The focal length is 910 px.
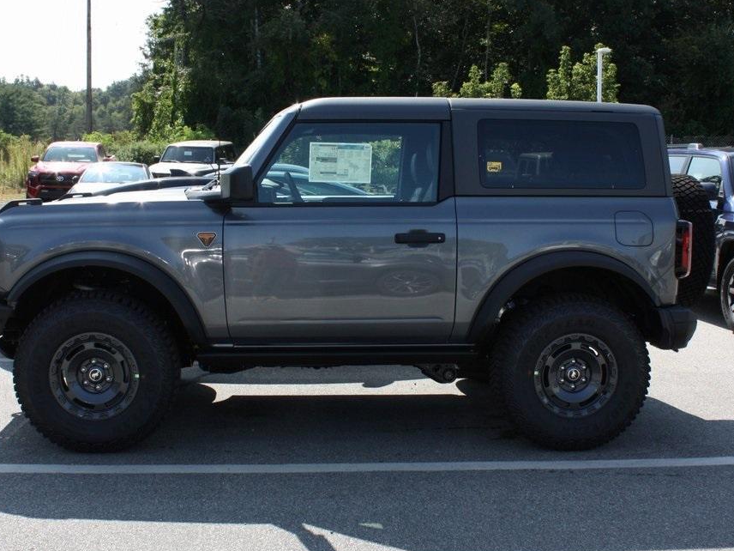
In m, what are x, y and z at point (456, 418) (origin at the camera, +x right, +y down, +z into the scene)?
(0.60, 0.96, 6.13)

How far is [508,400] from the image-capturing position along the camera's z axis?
211 inches

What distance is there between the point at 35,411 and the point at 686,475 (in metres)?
3.65

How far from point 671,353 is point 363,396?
3105 millimetres

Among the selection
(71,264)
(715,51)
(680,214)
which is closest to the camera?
(71,264)

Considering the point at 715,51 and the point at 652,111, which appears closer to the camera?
the point at 652,111

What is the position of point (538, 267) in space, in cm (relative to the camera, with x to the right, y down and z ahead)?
(98, -5, 525)

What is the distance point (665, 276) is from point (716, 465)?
111 cm

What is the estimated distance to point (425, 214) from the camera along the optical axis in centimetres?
525

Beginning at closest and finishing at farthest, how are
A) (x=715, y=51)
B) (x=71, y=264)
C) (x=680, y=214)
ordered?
(x=71, y=264) < (x=680, y=214) < (x=715, y=51)

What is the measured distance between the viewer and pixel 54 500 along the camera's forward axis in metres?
4.58

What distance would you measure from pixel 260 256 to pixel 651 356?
423 centimetres

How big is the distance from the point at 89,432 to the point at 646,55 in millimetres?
44686

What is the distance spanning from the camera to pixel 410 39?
4671 centimetres

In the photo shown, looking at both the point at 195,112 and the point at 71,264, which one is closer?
the point at 71,264

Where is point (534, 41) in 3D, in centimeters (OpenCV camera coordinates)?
(809, -1128, 4429)

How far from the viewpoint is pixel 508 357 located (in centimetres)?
534

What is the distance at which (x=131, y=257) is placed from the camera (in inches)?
204

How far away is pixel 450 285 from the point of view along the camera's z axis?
525 cm

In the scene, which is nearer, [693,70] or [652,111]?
[652,111]

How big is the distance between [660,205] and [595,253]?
1.62ft

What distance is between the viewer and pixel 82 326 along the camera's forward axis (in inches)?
202

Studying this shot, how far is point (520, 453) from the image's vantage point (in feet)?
17.7
